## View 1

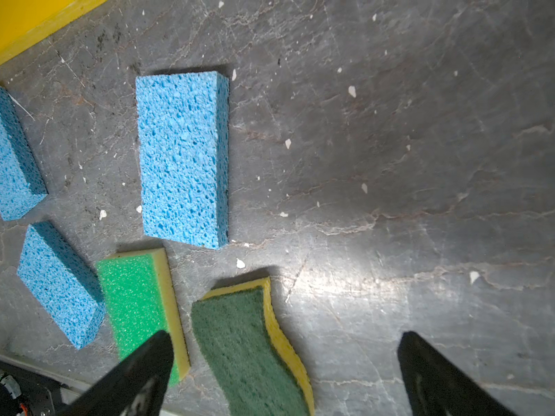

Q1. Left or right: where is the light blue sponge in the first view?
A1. Left.

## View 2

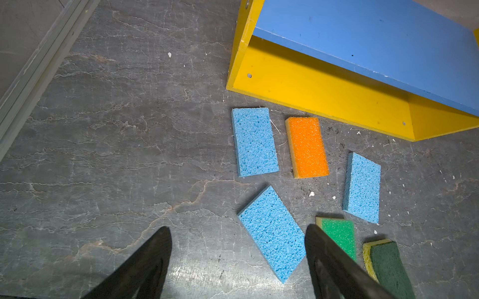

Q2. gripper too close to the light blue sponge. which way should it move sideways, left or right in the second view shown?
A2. Left.

